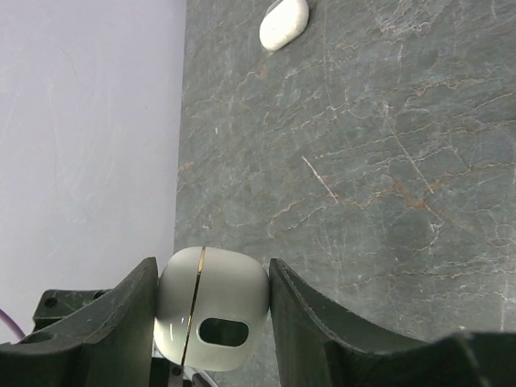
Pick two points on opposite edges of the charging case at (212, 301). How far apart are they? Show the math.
True size ≈ 4.9 cm
Edge pixels: (205, 370), (219, 249)
Apparent size = √((219 - 205)² + (370 - 249)²) = 122 px
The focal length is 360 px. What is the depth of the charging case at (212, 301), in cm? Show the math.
Distance = focal length · true size / apparent size = 360 · 4.9 / 122 = 14.5 cm
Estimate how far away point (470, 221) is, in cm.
23.1
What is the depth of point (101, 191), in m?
0.688
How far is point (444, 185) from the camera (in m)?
0.245
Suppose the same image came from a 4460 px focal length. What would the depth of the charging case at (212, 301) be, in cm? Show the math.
Distance = focal length · true size / apparent size = 4460 · 4.9 / 122 = 179.1 cm
